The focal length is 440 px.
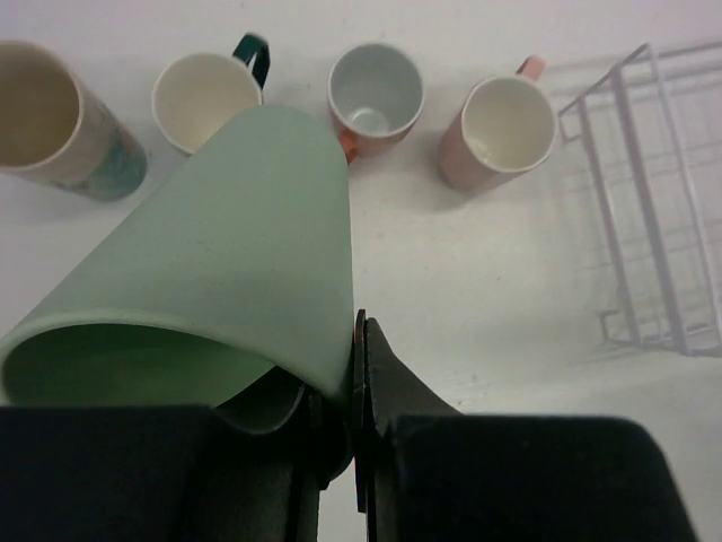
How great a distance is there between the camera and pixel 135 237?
0.094m

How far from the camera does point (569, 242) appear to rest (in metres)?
0.473

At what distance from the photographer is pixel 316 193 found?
0.129 metres

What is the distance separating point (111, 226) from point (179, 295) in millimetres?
418

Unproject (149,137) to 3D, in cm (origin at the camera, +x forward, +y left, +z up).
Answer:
(43.8, 21.9, 13.8)

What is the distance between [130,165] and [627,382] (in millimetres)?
547

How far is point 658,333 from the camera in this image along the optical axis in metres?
0.478

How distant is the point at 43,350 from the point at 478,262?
0.413 metres

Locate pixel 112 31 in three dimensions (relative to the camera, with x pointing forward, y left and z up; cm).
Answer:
(43.9, 25.8, 24.6)

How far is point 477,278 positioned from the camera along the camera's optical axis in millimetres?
462

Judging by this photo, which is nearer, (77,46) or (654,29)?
(77,46)

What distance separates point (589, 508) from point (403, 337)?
423 mm

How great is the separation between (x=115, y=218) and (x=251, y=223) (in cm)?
40.1

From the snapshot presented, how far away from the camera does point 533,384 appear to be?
462 mm

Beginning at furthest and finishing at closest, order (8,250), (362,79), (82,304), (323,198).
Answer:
(8,250)
(362,79)
(323,198)
(82,304)

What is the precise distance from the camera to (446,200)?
462mm

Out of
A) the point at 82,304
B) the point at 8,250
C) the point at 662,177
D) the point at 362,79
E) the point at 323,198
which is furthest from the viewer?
the point at 662,177

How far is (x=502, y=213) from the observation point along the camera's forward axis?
46.7 cm

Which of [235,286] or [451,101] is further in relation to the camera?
[451,101]

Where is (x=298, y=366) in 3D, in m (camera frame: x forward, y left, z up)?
(0.083, 0.013, -0.017)

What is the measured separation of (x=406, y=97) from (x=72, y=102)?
264 mm

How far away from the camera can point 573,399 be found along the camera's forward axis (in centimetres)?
46.5

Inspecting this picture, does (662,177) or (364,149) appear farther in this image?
(662,177)
